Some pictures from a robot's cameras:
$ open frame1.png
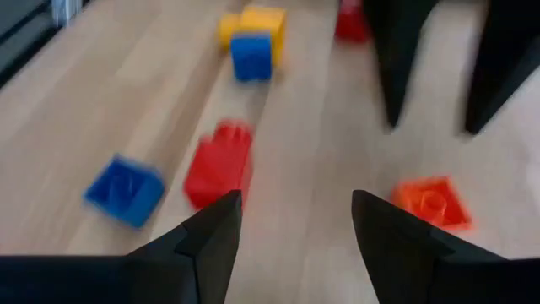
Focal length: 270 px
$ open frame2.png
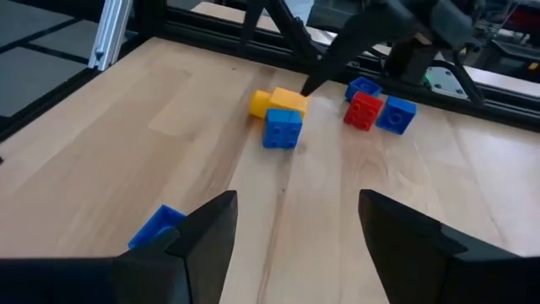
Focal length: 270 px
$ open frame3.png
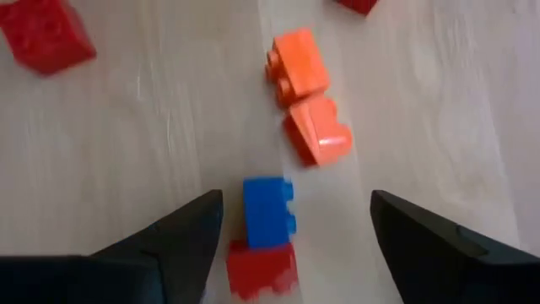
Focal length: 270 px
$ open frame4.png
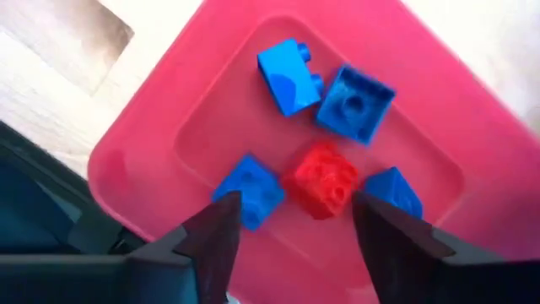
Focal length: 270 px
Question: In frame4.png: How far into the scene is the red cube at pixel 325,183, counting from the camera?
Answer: 14.5 cm.

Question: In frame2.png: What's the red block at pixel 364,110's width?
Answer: The red block at pixel 364,110: about 3.2 cm.

